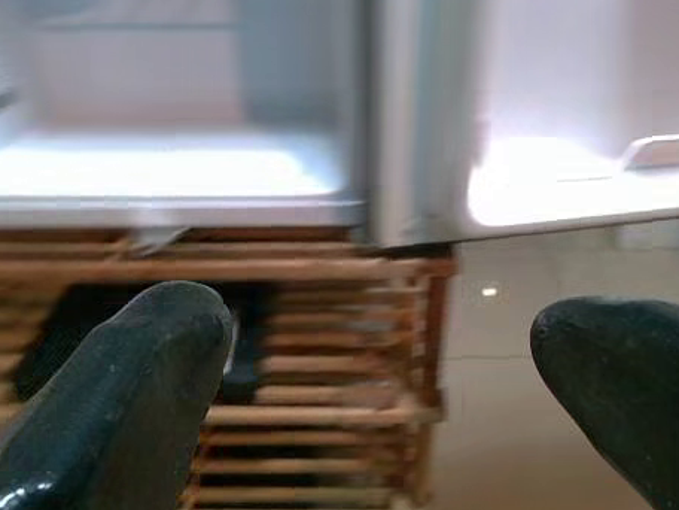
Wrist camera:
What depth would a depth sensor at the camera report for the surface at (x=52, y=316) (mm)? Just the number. 691
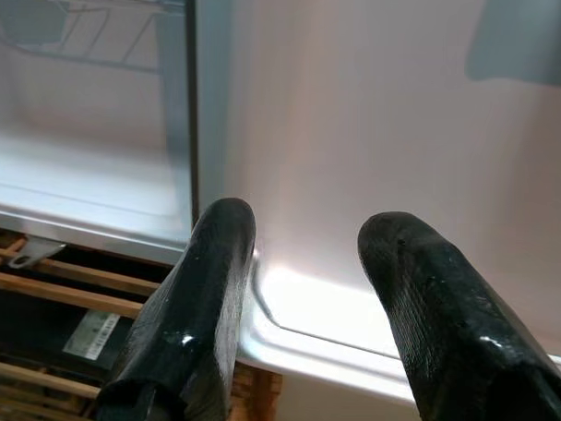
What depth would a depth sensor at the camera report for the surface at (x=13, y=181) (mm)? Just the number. 414
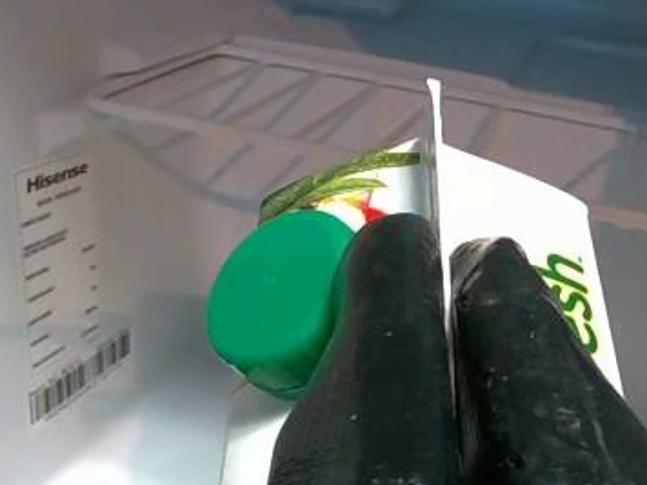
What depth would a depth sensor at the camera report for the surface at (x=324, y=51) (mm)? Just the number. 361
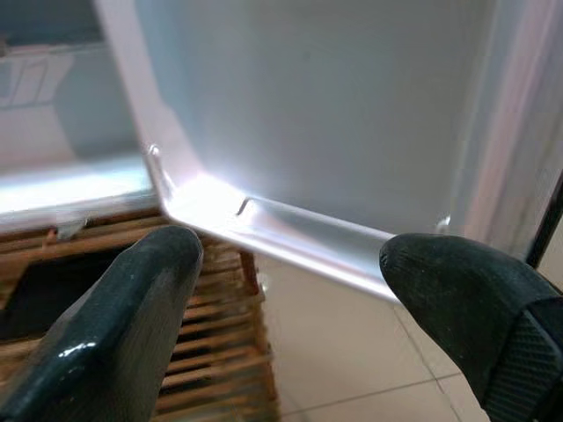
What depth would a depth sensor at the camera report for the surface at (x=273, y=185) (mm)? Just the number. 376
